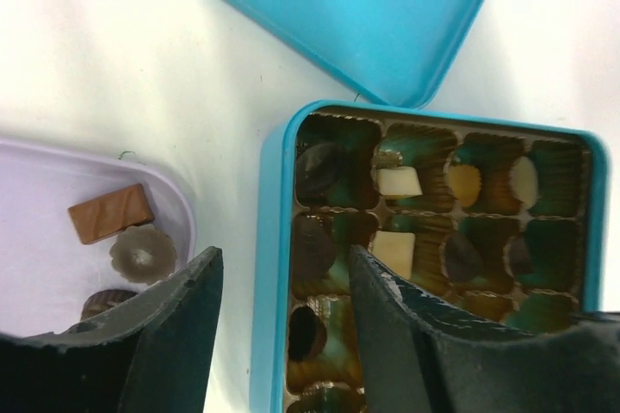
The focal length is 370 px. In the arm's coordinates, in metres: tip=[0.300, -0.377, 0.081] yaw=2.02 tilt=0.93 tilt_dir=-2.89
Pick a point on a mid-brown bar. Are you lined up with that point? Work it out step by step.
Mid-brown bar: at (115, 211)
Where the gripper would land if it went straight down: (281, 252)
Gap right in the image ~ -0.071 m
Gap up in the image ~ 0.018 m
Image right, in the arm's axes = (cos(yaw), sin(yaw)) = (cos(2.02), sin(2.02)) = (-0.434, 0.901)
Image up, in the arm's axes = (-sin(yaw), cos(yaw)) = (-0.901, -0.434)
Move = gap right * image right + gap up * image up = -0.071 * (-0.434, 0.901) + 0.018 * (-0.901, -0.434) = (0.015, -0.072) m
New position = tip + move = (0.300, -0.377) + (0.015, -0.072) = (0.315, -0.449) m
Length of the move = sqrt(0.015**2 + (-0.072)**2) = 0.074 m
Lined up (within 0.02 m)? 0.074 >= 0.02, so no
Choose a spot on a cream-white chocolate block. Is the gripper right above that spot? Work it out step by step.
Cream-white chocolate block: at (397, 180)
Where the gripper would land if it went straight down: (281, 252)
Gap right in the image ~ 0.071 m
Gap up in the image ~ 0.034 m
Image right, in the arm's axes = (cos(yaw), sin(yaw)) = (cos(2.02), sin(2.02)) = (-0.434, 0.901)
Image up, in the arm's axes = (-sin(yaw), cos(yaw)) = (-0.901, -0.434)
Move = gap right * image right + gap up * image up = 0.071 * (-0.434, 0.901) + 0.034 * (-0.901, -0.434) = (-0.061, 0.049) m
New position = tip + move = (0.300, -0.377) + (-0.061, 0.049) = (0.239, -0.328) m
Length of the move = sqrt((-0.061)**2 + 0.049**2) = 0.078 m
Lined up (within 0.02 m)? 0.078 >= 0.02, so no
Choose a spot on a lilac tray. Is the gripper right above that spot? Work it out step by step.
Lilac tray: at (14, 281)
Where the gripper would land if it went straight down: (281, 252)
Gap right in the image ~ -0.120 m
Gap up in the image ~ -0.016 m
Image right, in the arm's axes = (cos(yaw), sin(yaw)) = (cos(2.02), sin(2.02)) = (-0.434, 0.901)
Image up, in the arm's axes = (-sin(yaw), cos(yaw)) = (-0.901, -0.434)
Move = gap right * image right + gap up * image up = -0.120 * (-0.434, 0.901) + (-0.016) * (-0.901, -0.434) = (0.066, -0.101) m
New position = tip + move = (0.300, -0.377) + (0.066, -0.101) = (0.366, -0.478) m
Length of the move = sqrt(0.066**2 + (-0.101)**2) = 0.121 m
Lined up (within 0.02 m)? 0.121 >= 0.02, so no
